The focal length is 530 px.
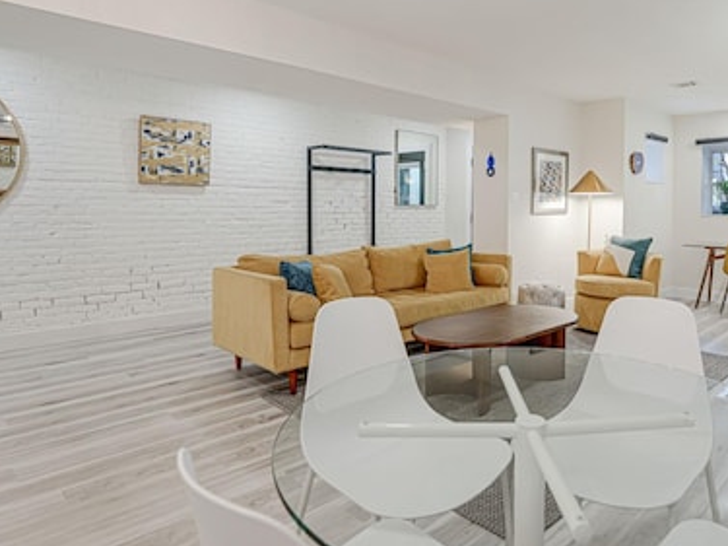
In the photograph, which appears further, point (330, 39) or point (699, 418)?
point (330, 39)

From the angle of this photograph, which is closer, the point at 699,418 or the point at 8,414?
the point at 699,418

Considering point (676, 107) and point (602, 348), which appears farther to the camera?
point (676, 107)

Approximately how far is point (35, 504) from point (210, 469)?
2.00ft

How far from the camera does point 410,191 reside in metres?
6.90

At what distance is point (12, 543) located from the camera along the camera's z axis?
2.18 m

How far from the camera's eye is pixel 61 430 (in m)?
3.12

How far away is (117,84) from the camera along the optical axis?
4.99 meters

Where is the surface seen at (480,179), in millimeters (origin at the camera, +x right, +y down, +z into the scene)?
(1278, -1013, 5476)

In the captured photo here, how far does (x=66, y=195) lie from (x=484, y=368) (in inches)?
160

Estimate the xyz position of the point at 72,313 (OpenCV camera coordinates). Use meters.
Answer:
(-2.32, 0.29, 4.96)

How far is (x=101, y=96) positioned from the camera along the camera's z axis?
4.93 metres

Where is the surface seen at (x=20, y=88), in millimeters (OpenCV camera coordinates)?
(-2611, -1478, 4579)

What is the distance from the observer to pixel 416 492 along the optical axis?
1432mm

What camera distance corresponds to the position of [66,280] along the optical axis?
491 centimetres

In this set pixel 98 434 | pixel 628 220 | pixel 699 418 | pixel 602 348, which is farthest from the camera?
pixel 628 220

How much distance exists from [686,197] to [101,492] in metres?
6.78

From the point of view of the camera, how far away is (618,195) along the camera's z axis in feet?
18.4

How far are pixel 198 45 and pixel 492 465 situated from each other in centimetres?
284

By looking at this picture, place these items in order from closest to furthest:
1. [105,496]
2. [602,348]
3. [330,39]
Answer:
[602,348], [105,496], [330,39]

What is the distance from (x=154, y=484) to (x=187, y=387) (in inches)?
47.8

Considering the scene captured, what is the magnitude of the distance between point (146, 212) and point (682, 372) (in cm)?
473

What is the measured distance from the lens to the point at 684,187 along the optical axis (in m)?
6.28
